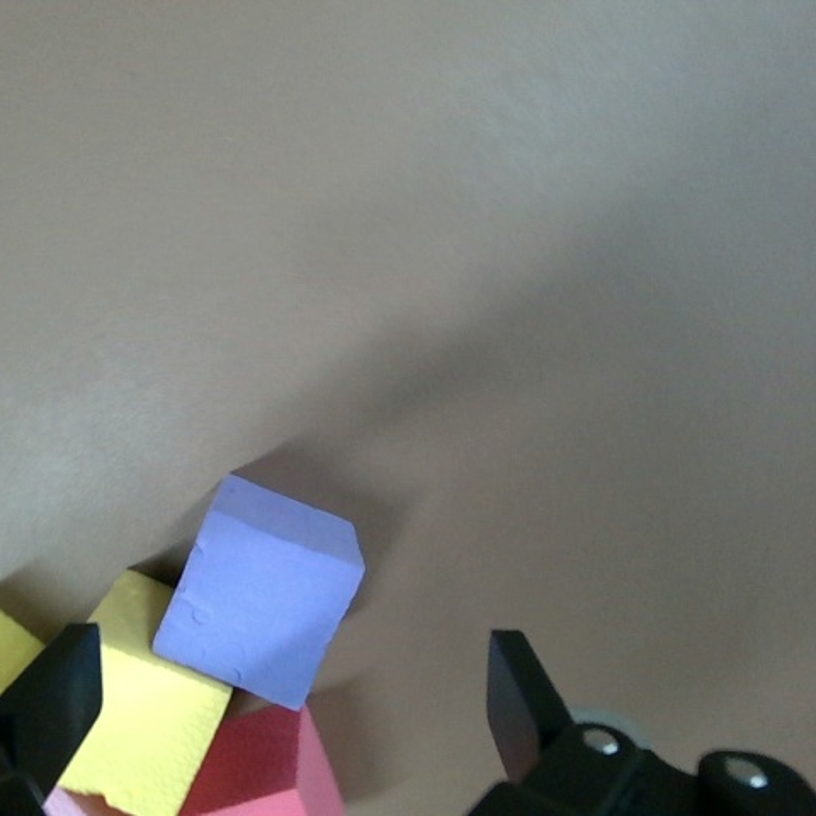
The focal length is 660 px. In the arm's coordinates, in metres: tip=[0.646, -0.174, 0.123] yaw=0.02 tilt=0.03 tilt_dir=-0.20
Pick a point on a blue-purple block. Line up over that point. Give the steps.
Blue-purple block: at (272, 573)
Spot straight below the gripper: (302, 571)
Offset right in the picture ~ -0.011 m
Offset up in the picture ~ -0.001 m
Picture right, in the arm's axes = (cos(yaw), sin(yaw)) = (cos(0.02), sin(0.02)) = (1.000, 0.020)
Picture up, in the arm's axes = (-sin(yaw), cos(yaw)) = (-0.020, 1.000)
Move = offset right * picture right + offset up * picture up = -0.011 * (1.000, 0.020) + (-0.001) * (-0.020, 1.000) = (-0.011, -0.001) m
Goal = tip + move = (0.646, -0.174) + (-0.011, -0.001) = (0.635, -0.175) m
Length of the move = sqrt((-0.011)**2 + (-0.001)**2) = 0.011 m
Lined up before the move (within 0.02 m)? 0.011 < 0.02, so yes
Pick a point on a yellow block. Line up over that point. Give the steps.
Yellow block: at (145, 748)
Spot straight below the gripper: (302, 571)
Offset right in the picture ~ -0.058 m
Offset up in the picture ~ -0.064 m
Picture right, in the arm's axes = (cos(yaw), sin(yaw)) = (cos(0.02), sin(0.02)) = (1.000, 0.020)
Picture up, in the arm's axes = (-sin(yaw), cos(yaw)) = (-0.020, 1.000)
Move = offset right * picture right + offset up * picture up = -0.058 * (1.000, 0.020) + (-0.064) * (-0.020, 1.000) = (-0.057, -0.065) m
Goal = tip + move = (0.646, -0.174) + (-0.057, -0.065) = (0.589, -0.239) m
Length of the move = sqrt((-0.057)**2 + (-0.065)**2) = 0.086 m
Lined up before the move (within 0.02 m)? 0.086 >= 0.02, so no
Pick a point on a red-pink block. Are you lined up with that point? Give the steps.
Red-pink block: at (266, 765)
Spot straight below the gripper: (302, 571)
Offset right in the picture ~ -0.018 m
Offset up in the picture ~ -0.087 m
Picture right, in the arm's axes = (cos(yaw), sin(yaw)) = (cos(0.02), sin(0.02)) = (1.000, 0.020)
Picture up, in the arm's axes = (-sin(yaw), cos(yaw)) = (-0.020, 1.000)
Move = offset right * picture right + offset up * picture up = -0.018 * (1.000, 0.020) + (-0.087) * (-0.020, 1.000) = (-0.016, -0.087) m
Goal = tip + move = (0.646, -0.174) + (-0.016, -0.087) = (0.630, -0.261) m
Length of the move = sqrt((-0.016)**2 + (-0.087)**2) = 0.088 m
Lined up (within 0.02 m)? 0.088 >= 0.02, so no
